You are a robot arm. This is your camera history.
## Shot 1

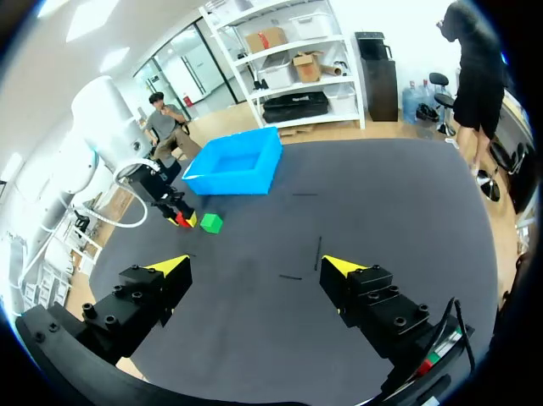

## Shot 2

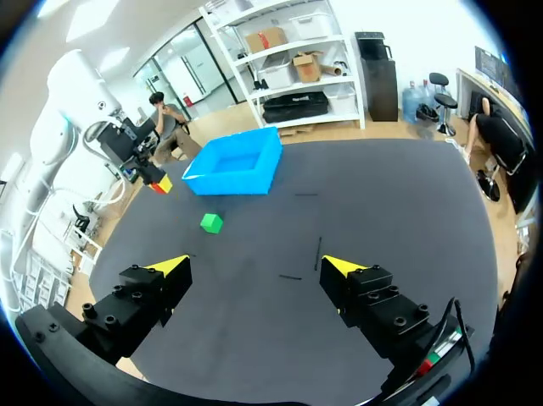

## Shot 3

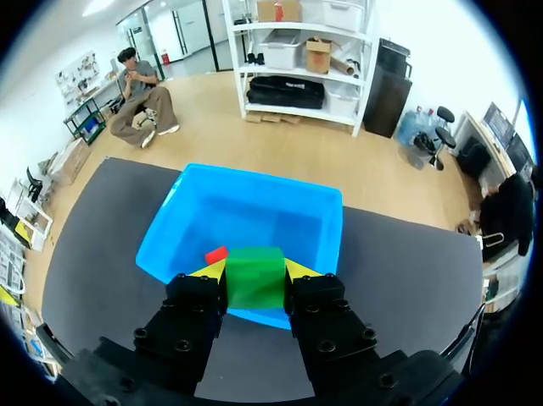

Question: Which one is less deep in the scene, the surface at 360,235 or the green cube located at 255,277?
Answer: green cube located at 255,277

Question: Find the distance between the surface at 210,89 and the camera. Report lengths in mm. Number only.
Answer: 2235

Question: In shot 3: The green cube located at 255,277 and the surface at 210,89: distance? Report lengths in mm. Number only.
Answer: 2787

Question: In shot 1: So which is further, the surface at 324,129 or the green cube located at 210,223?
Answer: surface at 324,129

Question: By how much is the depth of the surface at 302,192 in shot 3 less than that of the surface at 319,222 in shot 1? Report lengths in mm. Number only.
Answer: 66

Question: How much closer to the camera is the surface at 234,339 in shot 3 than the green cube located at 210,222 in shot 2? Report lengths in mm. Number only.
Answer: 172

